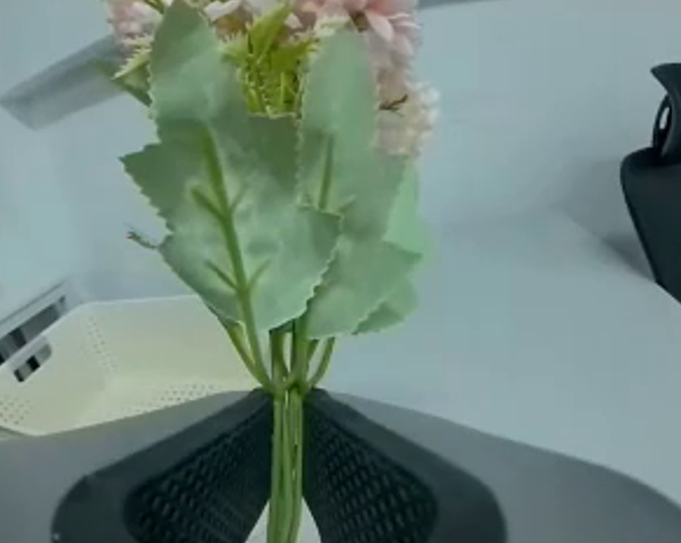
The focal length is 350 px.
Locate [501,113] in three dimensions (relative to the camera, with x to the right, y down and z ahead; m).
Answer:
(0.463, -0.424, 0.894)

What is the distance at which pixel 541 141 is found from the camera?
0.915 metres

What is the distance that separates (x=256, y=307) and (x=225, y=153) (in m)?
0.043

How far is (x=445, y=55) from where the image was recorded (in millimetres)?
842

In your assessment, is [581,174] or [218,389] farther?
[581,174]

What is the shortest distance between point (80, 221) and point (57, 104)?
48.5 centimetres

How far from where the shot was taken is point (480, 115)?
2.966 ft

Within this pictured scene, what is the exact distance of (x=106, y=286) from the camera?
1333 mm

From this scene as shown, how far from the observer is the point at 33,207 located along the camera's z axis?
1080 millimetres

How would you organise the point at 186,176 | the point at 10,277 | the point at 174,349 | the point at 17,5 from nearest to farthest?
the point at 186,176 < the point at 174,349 < the point at 17,5 < the point at 10,277

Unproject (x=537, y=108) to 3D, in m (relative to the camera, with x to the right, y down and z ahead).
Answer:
(0.566, -0.434, 0.876)

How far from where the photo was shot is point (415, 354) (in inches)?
19.80

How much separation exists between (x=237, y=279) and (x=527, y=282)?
2.071ft

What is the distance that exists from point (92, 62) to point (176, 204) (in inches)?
51.68

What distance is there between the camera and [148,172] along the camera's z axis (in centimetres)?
8.6

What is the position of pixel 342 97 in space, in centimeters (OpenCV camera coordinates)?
(0.1, -4.8, 9.0)

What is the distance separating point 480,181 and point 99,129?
130.4cm

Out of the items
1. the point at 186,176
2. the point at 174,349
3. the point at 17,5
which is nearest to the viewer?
the point at 186,176

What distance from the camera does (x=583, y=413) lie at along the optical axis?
1.176ft

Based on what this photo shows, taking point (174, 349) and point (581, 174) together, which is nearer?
point (174, 349)

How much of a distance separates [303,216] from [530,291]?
0.600 metres

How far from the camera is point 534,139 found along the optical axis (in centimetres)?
91.5

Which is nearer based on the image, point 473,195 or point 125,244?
point 473,195
